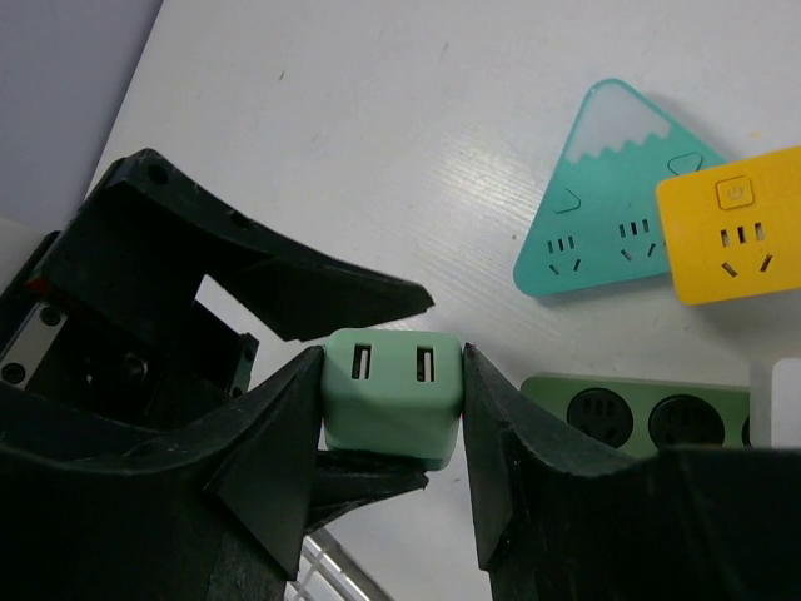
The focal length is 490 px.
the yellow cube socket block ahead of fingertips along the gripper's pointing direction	8 cm
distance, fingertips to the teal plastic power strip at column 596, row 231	19 cm
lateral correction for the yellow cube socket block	right
